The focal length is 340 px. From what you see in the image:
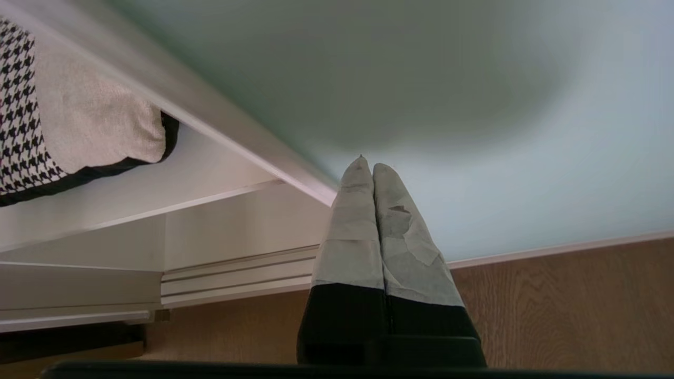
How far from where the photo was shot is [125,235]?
917 millimetres

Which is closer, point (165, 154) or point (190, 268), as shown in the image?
point (165, 154)

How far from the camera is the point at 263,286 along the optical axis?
91.7cm

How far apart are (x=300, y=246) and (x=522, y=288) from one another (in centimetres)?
55.6

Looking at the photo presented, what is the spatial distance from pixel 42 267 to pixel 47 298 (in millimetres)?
69

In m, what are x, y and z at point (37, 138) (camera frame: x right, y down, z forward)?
(-0.392, -0.069, 0.434)

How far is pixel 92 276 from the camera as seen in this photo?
2.745 feet

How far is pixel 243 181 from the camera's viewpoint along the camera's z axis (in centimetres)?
44.1

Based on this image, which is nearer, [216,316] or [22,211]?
[22,211]

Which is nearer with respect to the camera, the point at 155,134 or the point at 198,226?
the point at 155,134

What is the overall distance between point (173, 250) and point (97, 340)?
32.5 cm

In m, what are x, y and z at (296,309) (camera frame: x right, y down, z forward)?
(-0.121, 0.332, 0.948)

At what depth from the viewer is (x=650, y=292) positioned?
72.8cm

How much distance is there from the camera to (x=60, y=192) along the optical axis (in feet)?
1.81

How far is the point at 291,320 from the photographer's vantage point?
943mm

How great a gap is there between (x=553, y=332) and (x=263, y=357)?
28.85 inches

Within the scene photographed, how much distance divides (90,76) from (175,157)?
0.14m

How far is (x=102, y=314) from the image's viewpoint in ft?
2.83

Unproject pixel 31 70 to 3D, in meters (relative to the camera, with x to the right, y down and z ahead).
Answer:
(-0.399, -0.157, 0.434)

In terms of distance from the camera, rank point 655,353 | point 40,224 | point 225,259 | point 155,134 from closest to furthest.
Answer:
point 155,134 < point 40,224 < point 655,353 < point 225,259

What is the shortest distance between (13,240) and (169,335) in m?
0.61

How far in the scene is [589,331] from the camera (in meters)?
0.74

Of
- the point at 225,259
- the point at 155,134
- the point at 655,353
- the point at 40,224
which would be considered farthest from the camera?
the point at 225,259
